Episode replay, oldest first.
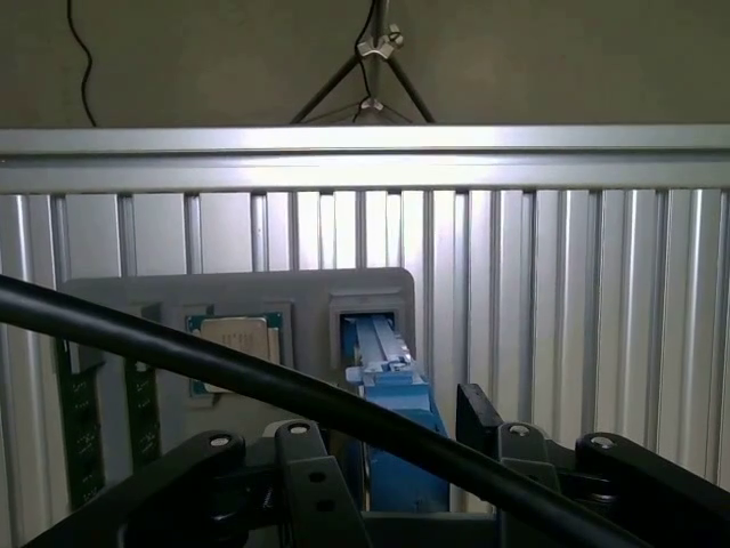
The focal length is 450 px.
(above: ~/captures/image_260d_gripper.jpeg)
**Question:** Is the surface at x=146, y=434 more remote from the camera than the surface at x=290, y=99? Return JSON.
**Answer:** {"result": false}

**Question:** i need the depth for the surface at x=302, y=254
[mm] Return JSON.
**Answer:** {"result_mm": 265}

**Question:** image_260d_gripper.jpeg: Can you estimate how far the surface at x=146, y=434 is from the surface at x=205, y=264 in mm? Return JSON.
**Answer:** {"result_mm": 102}

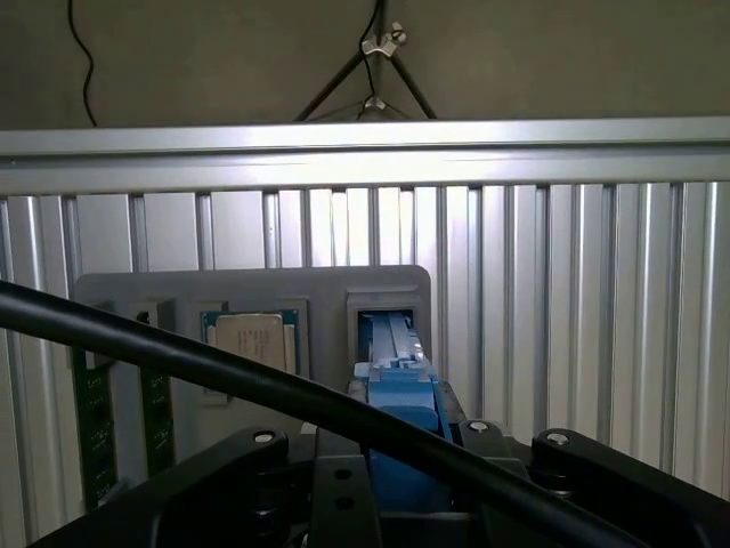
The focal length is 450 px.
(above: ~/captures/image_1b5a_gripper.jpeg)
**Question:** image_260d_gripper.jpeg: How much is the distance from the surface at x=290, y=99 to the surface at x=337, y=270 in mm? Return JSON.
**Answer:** {"result_mm": 933}

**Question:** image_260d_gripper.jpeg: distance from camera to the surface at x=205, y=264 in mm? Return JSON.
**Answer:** {"result_mm": 264}

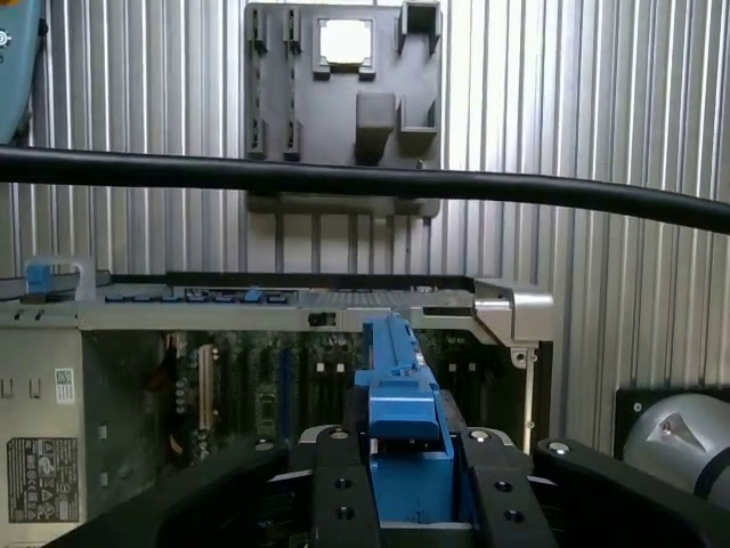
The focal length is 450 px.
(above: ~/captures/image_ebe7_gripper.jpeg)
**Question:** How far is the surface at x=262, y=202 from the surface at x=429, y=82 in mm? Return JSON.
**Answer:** {"result_mm": 216}

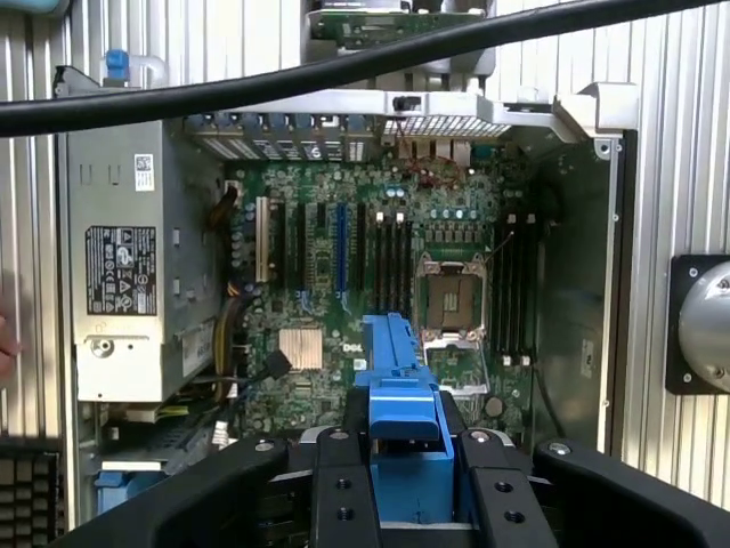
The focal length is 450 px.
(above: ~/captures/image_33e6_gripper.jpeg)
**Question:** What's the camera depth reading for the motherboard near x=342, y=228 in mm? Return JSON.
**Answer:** {"result_mm": 463}

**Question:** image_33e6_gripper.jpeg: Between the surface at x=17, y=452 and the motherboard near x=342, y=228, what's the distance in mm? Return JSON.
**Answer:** {"result_mm": 421}

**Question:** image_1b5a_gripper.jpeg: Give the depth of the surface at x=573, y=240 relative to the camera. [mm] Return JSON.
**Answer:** {"result_mm": 268}

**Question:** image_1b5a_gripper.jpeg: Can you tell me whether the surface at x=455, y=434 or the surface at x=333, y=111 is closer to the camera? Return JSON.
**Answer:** {"result": "surface at x=455, y=434"}

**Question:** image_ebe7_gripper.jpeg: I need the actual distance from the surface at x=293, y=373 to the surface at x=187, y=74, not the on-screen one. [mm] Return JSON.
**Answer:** {"result_mm": 334}

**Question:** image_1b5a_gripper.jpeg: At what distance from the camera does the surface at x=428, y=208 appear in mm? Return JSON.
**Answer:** {"result_mm": 264}

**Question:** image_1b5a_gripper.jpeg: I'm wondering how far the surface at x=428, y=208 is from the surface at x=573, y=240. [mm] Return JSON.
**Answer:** {"result_mm": 89}

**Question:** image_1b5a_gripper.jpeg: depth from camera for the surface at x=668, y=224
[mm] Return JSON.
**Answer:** {"result_mm": 268}

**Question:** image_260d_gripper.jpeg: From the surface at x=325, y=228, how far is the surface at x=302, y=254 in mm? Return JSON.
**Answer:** {"result_mm": 20}

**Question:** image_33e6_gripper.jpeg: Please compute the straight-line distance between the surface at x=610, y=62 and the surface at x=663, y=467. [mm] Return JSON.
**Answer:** {"result_mm": 464}

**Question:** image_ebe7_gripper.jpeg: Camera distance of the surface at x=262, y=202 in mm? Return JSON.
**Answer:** {"result_mm": 479}

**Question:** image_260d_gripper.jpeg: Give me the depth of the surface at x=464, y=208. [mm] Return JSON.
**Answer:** {"result_mm": 268}

